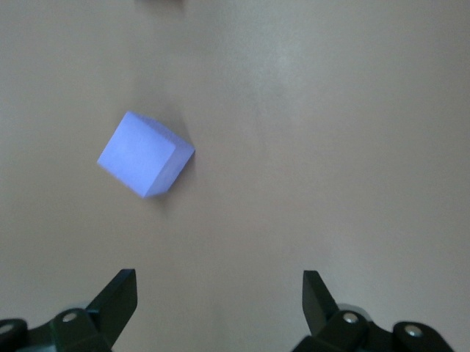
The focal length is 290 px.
Prompt: Report the distance the purple block at column 145, row 153 lies ahead of the fingertips along the gripper's heading.
Response: About 11.2 cm

Prompt: How far must the end effector travel sideways and vertically to aim directly at the purple block at column 145, row 153?
Response: Left by 7.7 cm; up by 7.7 cm

